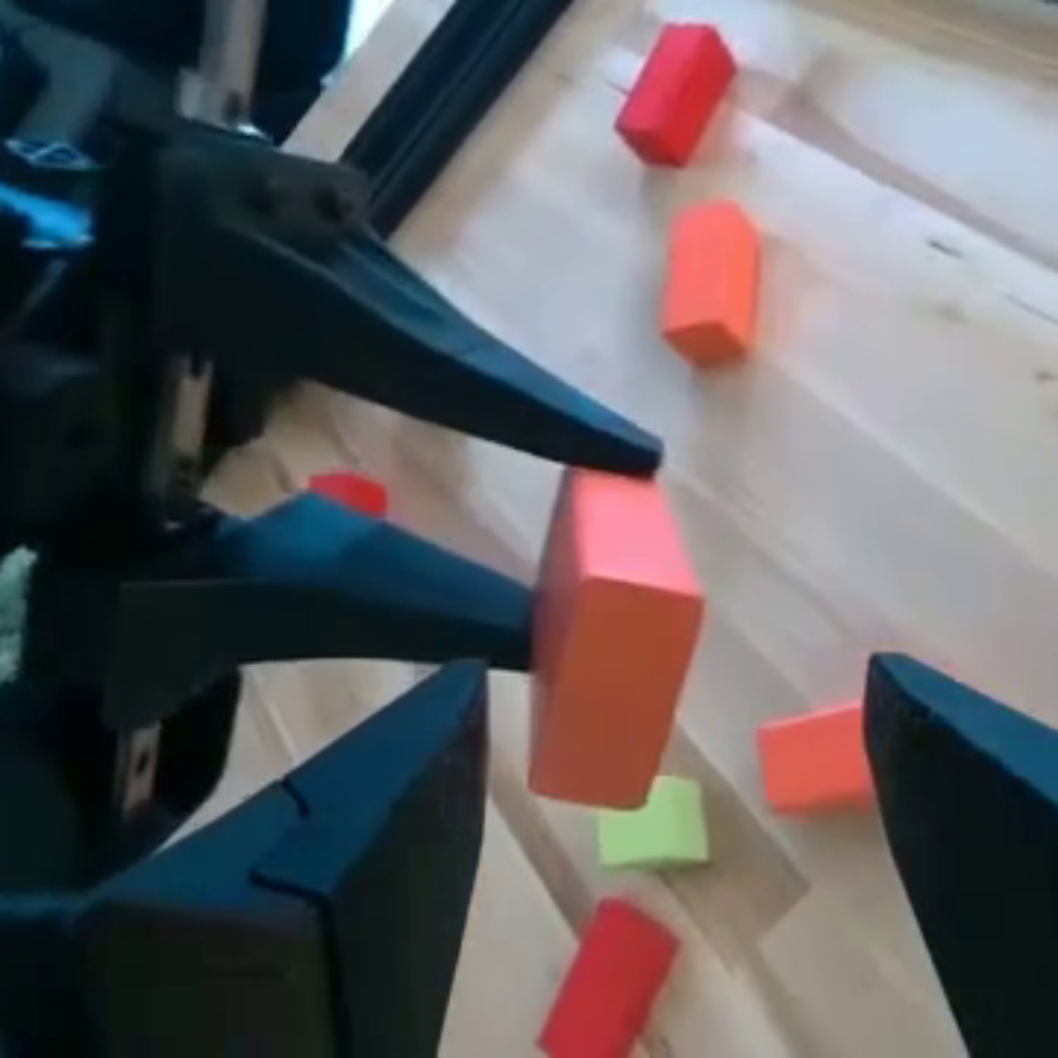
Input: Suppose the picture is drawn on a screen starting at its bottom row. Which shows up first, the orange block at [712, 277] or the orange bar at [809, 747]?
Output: the orange bar
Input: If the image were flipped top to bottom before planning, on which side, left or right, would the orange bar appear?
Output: right
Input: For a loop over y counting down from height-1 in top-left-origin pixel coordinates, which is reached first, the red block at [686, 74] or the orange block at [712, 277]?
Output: the orange block
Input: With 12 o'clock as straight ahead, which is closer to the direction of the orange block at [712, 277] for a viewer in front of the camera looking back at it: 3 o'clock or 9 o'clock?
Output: 9 o'clock
